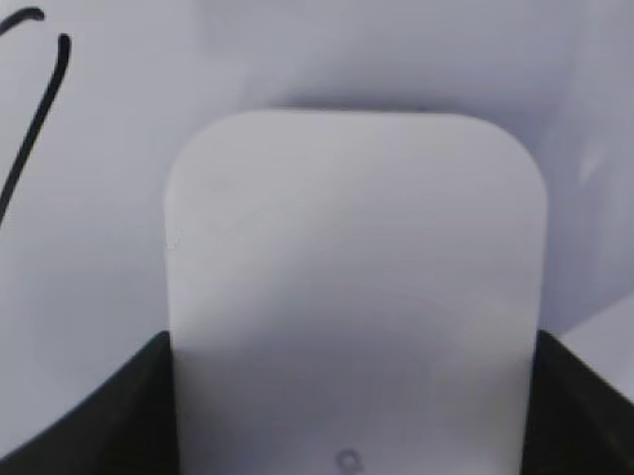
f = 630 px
### Check which of the capital at (4,207) and the eraser at (352,337) is farther from the camera.
Options: the capital | the eraser
the capital

### Check which of pixel (7,341) and pixel (74,409) is farther from the camera.
Options: pixel (7,341) | pixel (74,409)
pixel (7,341)

### Check which of pixel (348,71) and pixel (117,455) is farther from the camera.
Options: pixel (348,71) | pixel (117,455)
pixel (348,71)

### Report the depth value at pixel (394,349).
Options: 4 in | 2 in
4 in

### How far off is pixel (244,129) from whoever took this picture?
Options: 7 in | 4 in
4 in

### Estimate the distance between the camera and pixel (312,41).
Options: 8 in | 1 in | 3 in | 5 in
5 in

### how far apart the eraser at (352,337) and the capital at (4,207)
Options: 3 in | 1 in | 2 in
3 in

